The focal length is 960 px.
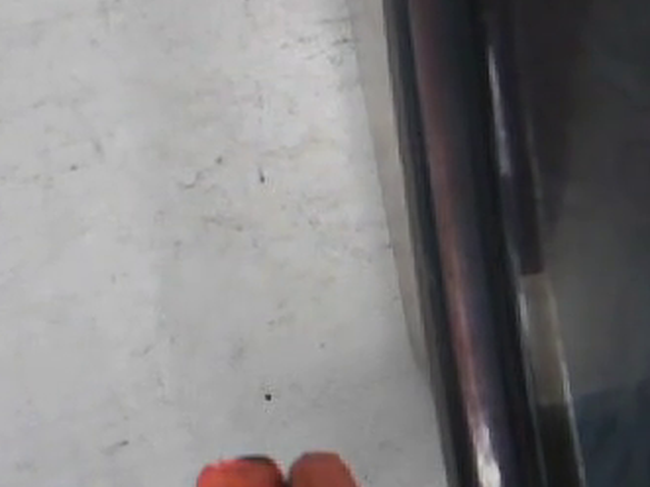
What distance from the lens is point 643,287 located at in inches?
8.05

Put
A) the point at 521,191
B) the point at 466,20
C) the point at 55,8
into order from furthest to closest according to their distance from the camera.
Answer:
the point at 521,191, the point at 55,8, the point at 466,20

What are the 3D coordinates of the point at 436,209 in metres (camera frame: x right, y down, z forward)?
(0.015, -0.004, 0.127)

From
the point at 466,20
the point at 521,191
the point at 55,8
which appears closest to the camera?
the point at 466,20

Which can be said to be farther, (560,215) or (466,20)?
(560,215)

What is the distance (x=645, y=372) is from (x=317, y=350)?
70mm

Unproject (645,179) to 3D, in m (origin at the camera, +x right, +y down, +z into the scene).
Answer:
(0.066, -0.013, 0.204)

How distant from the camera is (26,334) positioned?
0.178m

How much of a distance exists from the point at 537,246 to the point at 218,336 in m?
0.067

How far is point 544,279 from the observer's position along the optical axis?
0.200 meters

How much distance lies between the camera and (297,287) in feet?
0.622

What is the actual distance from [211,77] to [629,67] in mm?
85

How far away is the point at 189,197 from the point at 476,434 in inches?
3.15

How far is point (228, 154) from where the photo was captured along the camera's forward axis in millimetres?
186

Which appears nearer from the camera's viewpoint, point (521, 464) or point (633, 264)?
point (521, 464)

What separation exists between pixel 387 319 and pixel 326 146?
0.037 meters

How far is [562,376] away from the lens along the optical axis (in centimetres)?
20.1

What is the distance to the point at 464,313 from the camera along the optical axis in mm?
128

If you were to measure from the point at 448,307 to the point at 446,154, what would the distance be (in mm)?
20

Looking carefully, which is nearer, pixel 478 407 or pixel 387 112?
pixel 478 407

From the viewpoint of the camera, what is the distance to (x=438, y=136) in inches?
4.97

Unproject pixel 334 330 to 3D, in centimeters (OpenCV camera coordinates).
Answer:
(0.2, 1.7, 19.2)

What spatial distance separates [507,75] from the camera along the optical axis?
0.647 feet
